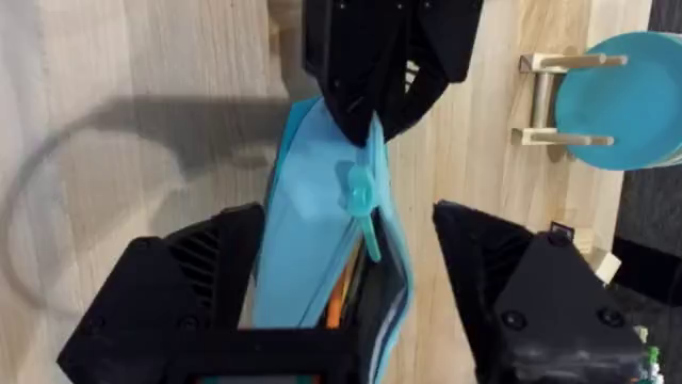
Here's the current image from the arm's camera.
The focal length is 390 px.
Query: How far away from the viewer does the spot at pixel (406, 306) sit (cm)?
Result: around 24.8 cm
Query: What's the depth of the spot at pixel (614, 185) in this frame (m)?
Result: around 0.450 m
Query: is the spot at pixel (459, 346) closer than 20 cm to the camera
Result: no
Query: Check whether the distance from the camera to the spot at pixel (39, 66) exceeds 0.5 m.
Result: no
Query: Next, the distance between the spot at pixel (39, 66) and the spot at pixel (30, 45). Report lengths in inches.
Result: around 0.5 in
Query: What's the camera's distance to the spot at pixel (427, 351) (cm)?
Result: around 39.9 cm
